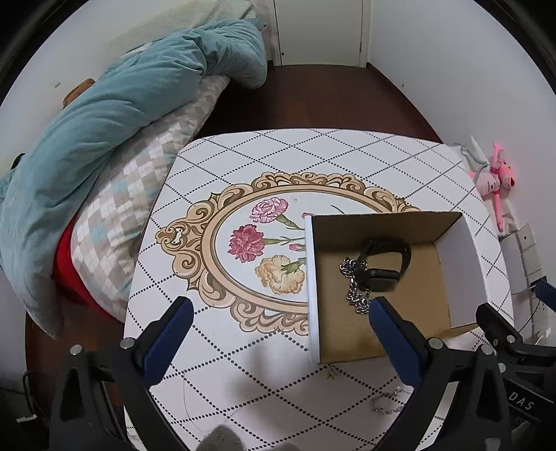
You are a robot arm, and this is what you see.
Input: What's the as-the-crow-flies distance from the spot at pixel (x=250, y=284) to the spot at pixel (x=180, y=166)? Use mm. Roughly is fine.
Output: 249 mm.
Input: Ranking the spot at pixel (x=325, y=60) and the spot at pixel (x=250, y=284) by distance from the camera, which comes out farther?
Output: The spot at pixel (x=325, y=60).
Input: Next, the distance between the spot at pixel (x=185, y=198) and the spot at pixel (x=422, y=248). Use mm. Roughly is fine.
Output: 337 mm.
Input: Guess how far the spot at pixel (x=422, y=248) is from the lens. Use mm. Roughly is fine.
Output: 225 mm.
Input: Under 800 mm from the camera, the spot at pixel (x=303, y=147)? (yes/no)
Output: Yes.
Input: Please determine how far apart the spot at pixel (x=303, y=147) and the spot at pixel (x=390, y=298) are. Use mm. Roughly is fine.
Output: 255 mm.
